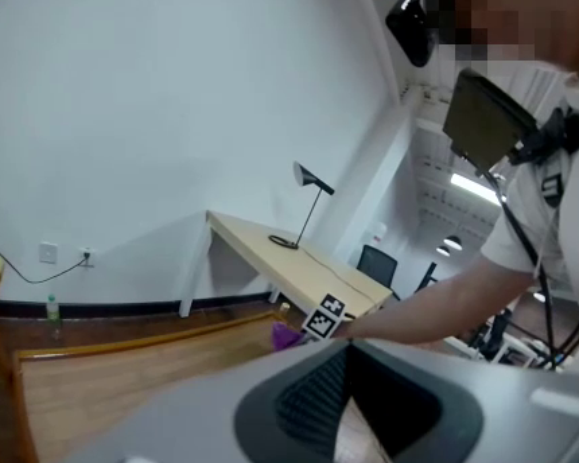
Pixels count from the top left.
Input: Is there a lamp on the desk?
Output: Yes, a black lamp stands on the desk.
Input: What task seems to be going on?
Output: Handling a purple object
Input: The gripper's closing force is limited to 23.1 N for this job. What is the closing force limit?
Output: 23.1 N
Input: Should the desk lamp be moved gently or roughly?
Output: Gently
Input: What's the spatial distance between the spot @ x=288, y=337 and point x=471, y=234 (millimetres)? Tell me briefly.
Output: Close to 5498 mm.
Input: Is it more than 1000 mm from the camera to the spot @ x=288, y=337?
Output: Nope
